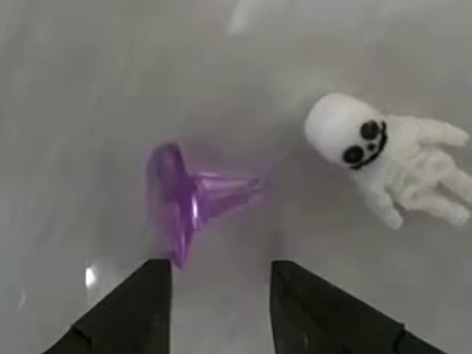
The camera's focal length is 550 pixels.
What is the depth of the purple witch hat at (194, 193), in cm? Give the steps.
Physical span: about 1.8 cm
Edge pixels: (153, 150), (217, 218)
Span in pixels = sqrt((217 - 153)^2 + (218 - 150)^2) = 93 px
Distance = focal length * physical span / span in pixels = 550 * 1.8 / 93 = 10.6 cm
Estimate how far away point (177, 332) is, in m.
0.115
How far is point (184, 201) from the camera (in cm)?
10.1
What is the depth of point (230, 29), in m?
0.089
